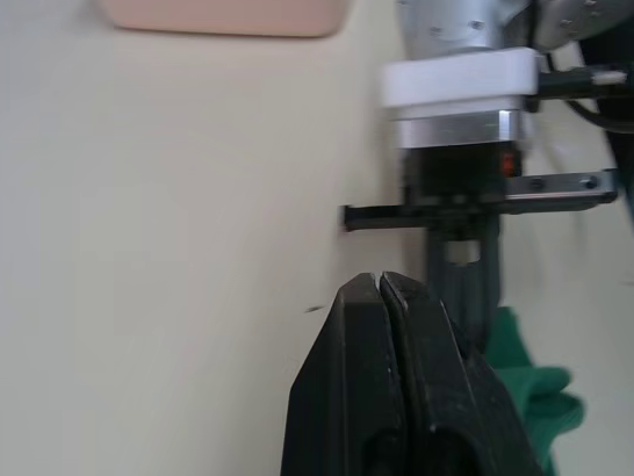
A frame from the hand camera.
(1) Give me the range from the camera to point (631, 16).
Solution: Around 22.1 centimetres.
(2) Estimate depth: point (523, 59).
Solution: Around 16.3 centimetres.
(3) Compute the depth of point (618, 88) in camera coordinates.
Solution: Around 17.7 centimetres.
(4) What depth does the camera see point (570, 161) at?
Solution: Around 29.9 centimetres.
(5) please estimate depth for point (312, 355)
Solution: Around 6.9 centimetres.
